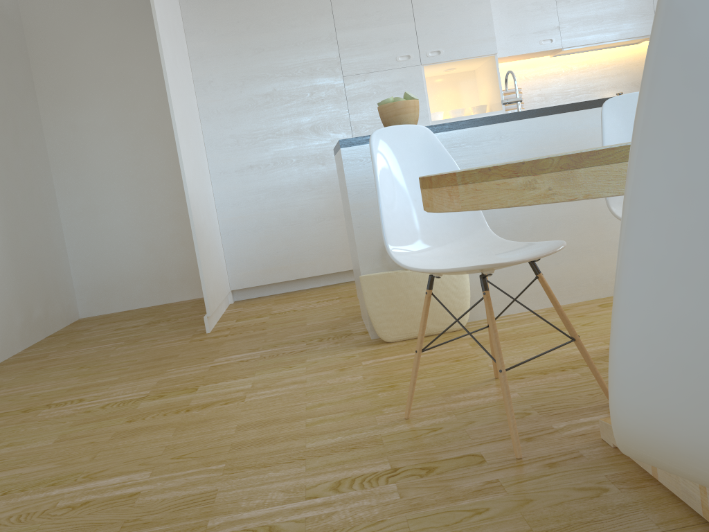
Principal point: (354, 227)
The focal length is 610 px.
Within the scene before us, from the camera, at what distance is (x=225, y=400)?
2349mm

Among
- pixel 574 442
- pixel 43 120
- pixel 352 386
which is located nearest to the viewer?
pixel 574 442

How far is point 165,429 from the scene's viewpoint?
213cm

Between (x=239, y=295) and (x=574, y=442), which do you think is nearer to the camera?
(x=574, y=442)

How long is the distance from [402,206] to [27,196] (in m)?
3.70

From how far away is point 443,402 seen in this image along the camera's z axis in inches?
77.4

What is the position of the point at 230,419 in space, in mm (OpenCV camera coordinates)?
(-429, 667, 2127)

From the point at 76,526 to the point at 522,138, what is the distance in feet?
7.66

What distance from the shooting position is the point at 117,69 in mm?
5055

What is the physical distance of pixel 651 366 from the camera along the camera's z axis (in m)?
0.41

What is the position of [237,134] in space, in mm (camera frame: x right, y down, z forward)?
(-869, -689, 4562)

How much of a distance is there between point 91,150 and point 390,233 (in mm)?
4027

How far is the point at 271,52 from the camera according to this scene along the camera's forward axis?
4.55 m

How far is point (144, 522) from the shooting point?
1.50 metres

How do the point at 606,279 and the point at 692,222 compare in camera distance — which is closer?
the point at 692,222

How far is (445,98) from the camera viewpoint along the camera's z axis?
5.25m

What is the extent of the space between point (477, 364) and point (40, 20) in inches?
181

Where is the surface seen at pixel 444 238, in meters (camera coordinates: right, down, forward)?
(0.29, 0.04, 1.95)

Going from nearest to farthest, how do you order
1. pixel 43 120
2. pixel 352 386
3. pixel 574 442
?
1. pixel 574 442
2. pixel 352 386
3. pixel 43 120

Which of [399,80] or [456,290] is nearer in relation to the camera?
[456,290]

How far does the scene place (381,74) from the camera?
4624mm

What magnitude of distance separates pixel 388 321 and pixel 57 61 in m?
3.86

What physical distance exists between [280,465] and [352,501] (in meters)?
0.33
